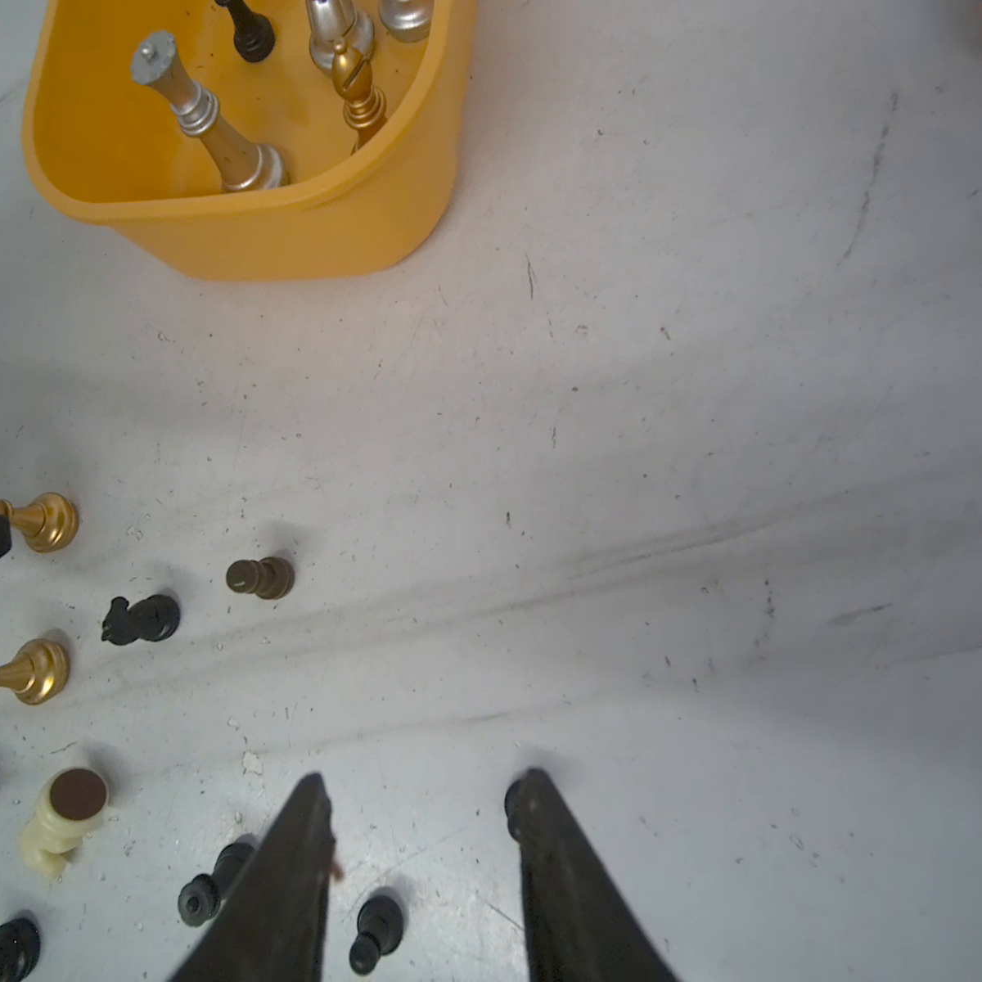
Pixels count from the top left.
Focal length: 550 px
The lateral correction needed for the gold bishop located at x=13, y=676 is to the left.
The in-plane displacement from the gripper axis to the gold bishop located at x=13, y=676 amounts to 6 in to the left and 3 in down.
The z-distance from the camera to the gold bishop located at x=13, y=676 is 9 in.
